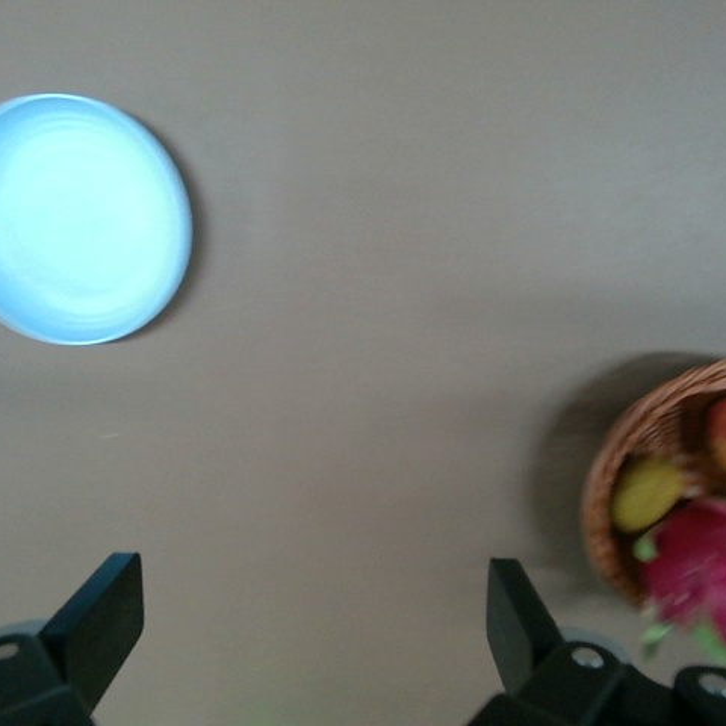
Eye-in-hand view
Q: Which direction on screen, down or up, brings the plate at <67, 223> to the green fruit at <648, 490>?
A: Down
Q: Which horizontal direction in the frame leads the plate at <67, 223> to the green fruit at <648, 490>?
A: Right
